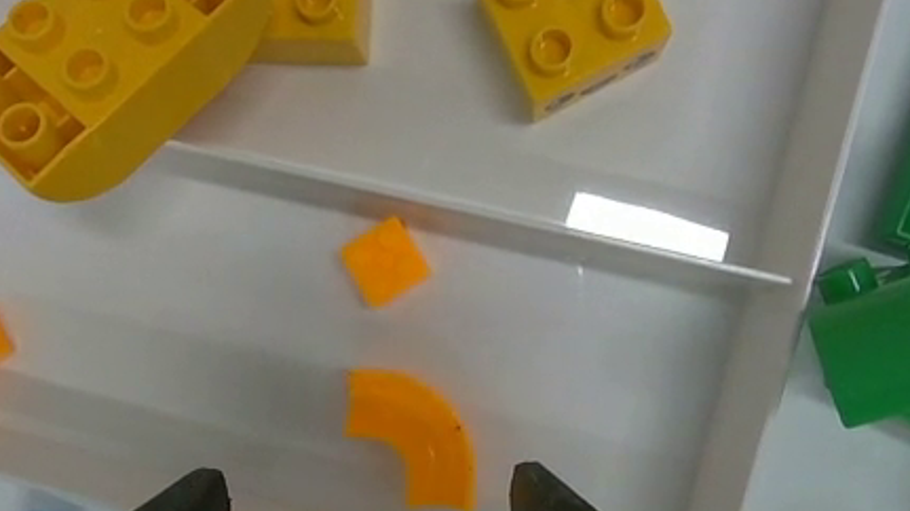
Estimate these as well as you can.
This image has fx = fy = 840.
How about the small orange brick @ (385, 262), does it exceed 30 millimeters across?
no
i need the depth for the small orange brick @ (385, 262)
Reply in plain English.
Roughly 193 millimeters.
